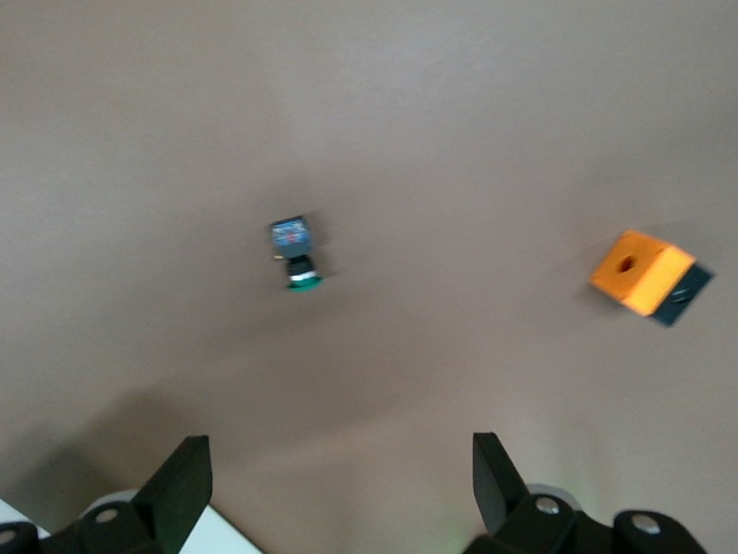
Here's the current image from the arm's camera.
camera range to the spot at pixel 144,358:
0.540 meters
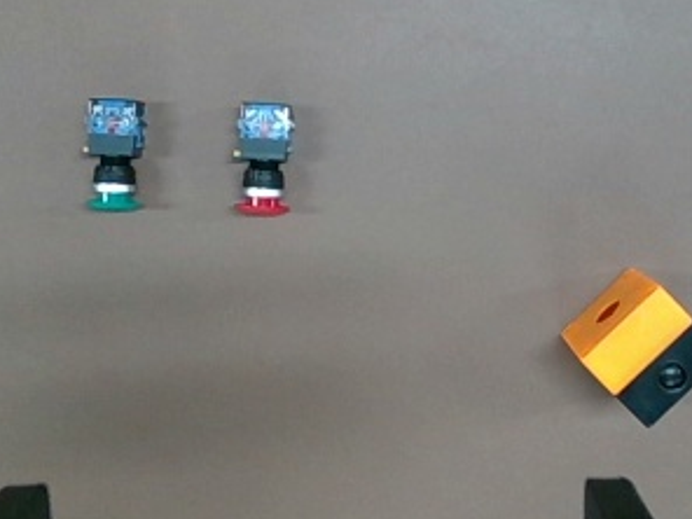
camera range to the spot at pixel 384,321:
0.674 meters
